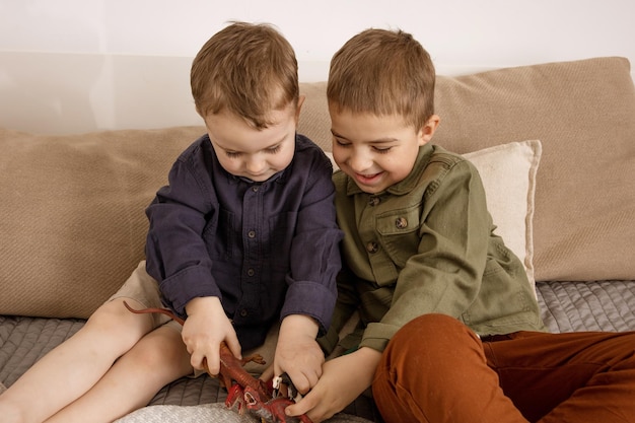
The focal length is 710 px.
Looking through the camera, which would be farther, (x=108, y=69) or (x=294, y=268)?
(x=108, y=69)

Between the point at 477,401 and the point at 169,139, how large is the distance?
3.32 feet

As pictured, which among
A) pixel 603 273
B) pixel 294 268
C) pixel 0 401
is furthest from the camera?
pixel 603 273

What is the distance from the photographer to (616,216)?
5.24 feet

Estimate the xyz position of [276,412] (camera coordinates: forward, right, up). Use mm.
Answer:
(1043, -60, -296)

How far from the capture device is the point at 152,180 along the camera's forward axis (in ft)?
5.26

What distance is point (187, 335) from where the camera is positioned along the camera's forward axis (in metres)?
1.16

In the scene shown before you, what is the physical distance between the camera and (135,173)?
1603mm

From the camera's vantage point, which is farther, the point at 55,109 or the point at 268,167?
the point at 55,109

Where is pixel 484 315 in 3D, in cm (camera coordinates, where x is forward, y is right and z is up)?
(122, 29, -18)

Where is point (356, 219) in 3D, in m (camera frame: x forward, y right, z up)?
(1.32, 0.07, -0.02)

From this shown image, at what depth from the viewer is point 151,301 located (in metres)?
1.32

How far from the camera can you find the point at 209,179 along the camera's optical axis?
1273 mm

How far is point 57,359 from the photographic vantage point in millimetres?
1133

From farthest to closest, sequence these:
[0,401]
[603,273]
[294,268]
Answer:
[603,273] > [294,268] > [0,401]

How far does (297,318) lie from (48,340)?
55 centimetres

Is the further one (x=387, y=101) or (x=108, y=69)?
(x=108, y=69)

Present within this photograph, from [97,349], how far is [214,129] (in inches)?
16.2

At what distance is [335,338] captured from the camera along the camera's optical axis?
1298 mm

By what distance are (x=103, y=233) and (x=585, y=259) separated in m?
1.05

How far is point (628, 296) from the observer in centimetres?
155

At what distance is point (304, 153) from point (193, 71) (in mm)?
258

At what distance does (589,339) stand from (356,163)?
1.50 feet
